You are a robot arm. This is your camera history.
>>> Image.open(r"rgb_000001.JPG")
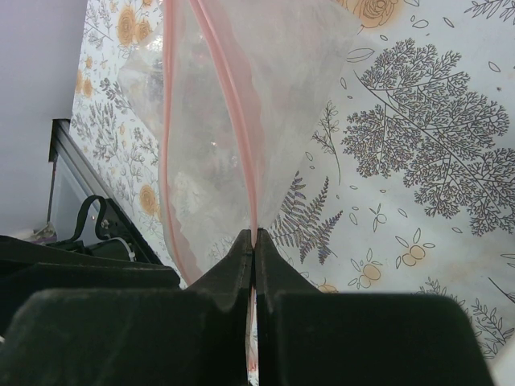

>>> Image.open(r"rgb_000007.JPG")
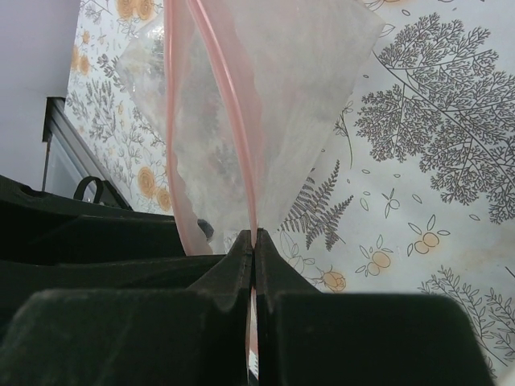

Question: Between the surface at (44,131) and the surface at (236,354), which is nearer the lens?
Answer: the surface at (236,354)

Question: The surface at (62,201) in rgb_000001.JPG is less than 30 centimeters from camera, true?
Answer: no

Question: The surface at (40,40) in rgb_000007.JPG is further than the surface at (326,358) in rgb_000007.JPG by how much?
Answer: 44.6 centimeters

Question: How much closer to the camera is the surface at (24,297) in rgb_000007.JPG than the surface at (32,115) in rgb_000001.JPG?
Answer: 45.7 centimeters

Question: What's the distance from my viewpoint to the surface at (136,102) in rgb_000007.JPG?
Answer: 37.4 centimeters

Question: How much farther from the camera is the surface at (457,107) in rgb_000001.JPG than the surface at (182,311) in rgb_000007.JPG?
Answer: 15.1 centimeters

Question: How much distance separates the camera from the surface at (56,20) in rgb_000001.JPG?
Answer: 46.7 centimeters

